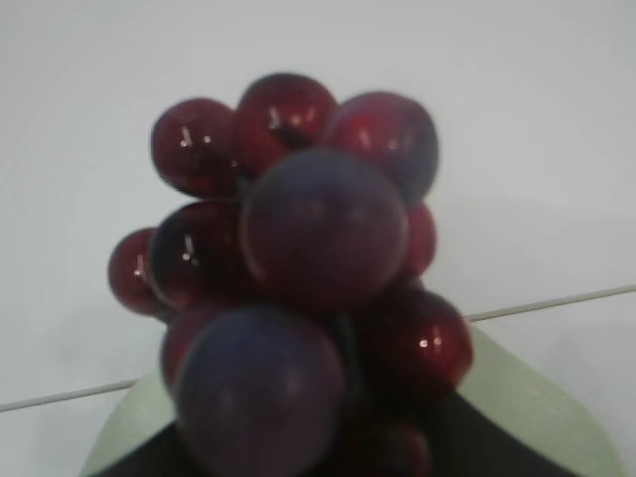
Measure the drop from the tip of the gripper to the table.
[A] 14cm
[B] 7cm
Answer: A
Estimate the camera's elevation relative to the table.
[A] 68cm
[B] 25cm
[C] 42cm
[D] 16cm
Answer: B
